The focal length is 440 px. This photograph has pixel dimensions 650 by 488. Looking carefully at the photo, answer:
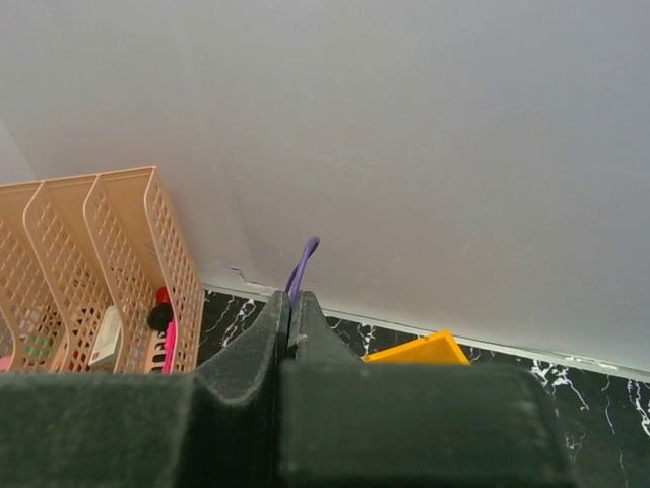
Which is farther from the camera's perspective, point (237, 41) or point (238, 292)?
point (238, 292)

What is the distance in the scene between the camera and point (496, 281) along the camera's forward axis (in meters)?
0.625

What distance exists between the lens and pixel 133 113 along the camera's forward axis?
0.630 metres

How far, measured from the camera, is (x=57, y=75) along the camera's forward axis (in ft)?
2.045

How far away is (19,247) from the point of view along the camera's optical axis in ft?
2.166

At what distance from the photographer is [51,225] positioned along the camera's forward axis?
622 millimetres

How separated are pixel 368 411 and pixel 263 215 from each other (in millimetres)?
667

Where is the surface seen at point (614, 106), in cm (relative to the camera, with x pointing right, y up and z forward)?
(28.7, 13.6, 43.8)

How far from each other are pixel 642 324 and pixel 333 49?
1.776 feet

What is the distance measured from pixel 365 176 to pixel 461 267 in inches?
7.63

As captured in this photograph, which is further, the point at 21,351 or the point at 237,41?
the point at 21,351

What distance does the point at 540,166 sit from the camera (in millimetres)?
499

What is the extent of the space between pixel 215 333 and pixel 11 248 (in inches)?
13.14

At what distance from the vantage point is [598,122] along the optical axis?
0.453 m

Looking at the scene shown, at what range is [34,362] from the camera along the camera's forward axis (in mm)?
670

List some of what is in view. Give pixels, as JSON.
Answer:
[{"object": "thin purple cable", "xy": [303, 259]}]

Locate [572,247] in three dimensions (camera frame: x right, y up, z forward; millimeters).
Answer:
(309, -4, 553)

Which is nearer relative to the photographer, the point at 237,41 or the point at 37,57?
the point at 237,41
